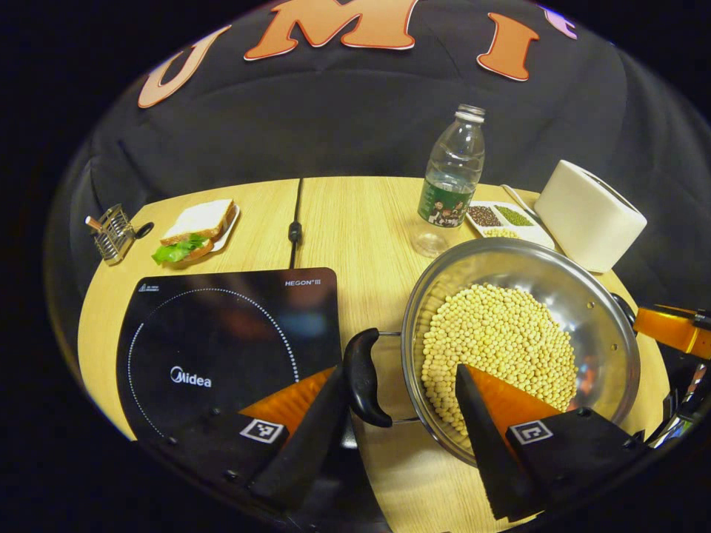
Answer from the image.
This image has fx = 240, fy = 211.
* **more distant of the point at (378, 178) / the point at (286, 218):** the point at (378, 178)
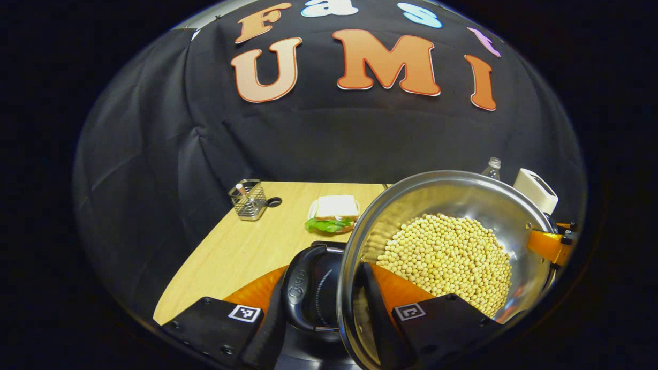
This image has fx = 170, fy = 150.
* **more distant of the wooden table at (234, 250) / the steel pot at (464, 192):** the wooden table
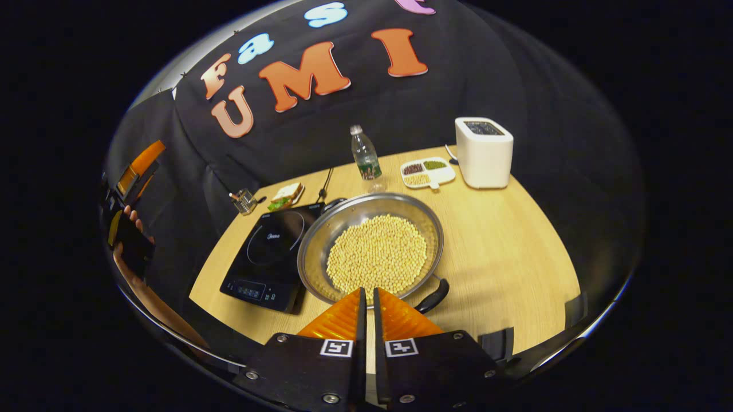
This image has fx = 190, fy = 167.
* **more distant of the induction cooktop at (268, 252) / the counter at (503, 241):** the induction cooktop
